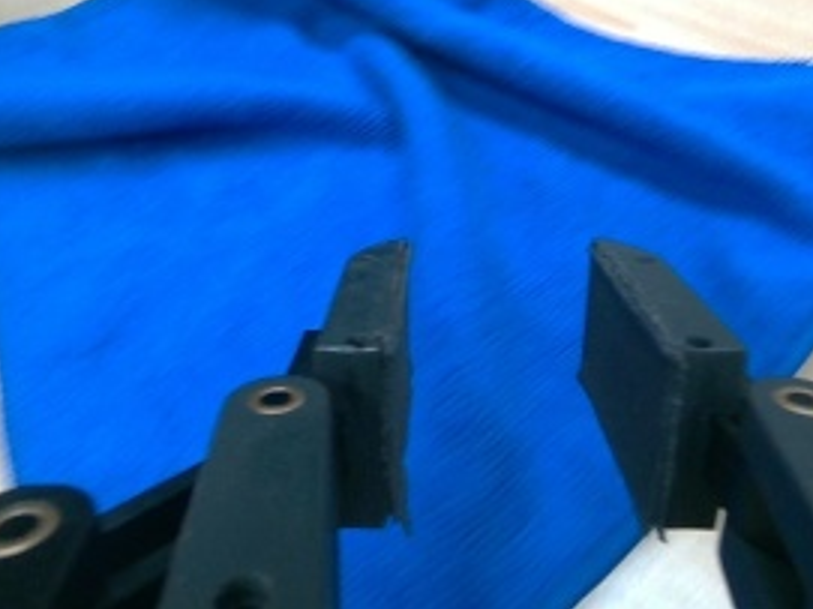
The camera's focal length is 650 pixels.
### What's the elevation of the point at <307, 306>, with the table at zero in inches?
0.0 in

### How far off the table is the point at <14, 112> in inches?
0.8 in

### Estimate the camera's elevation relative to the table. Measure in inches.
5.9 in

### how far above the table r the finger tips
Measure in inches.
2.2 in

